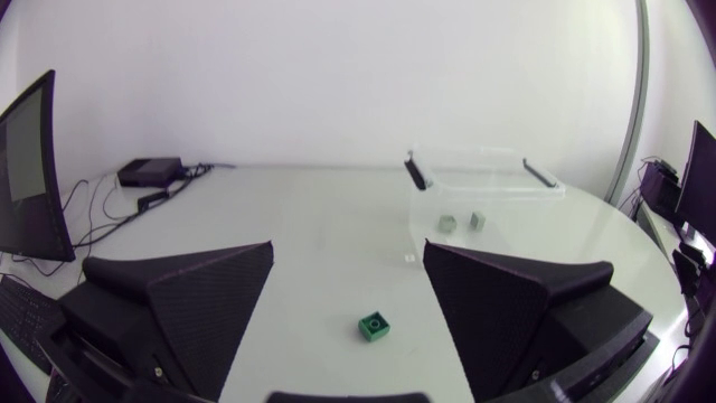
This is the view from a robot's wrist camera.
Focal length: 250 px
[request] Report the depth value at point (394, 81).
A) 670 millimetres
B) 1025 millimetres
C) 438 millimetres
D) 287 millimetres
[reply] A
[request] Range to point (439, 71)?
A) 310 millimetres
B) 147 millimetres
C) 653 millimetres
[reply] C
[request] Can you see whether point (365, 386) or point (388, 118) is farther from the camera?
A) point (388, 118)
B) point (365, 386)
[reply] A
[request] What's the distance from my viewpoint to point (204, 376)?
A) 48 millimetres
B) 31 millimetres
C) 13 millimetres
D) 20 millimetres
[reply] A
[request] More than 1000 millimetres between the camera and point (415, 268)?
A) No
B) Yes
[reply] A
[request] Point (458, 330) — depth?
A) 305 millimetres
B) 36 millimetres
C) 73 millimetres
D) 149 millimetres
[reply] C
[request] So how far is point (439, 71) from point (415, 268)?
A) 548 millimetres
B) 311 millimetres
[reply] A
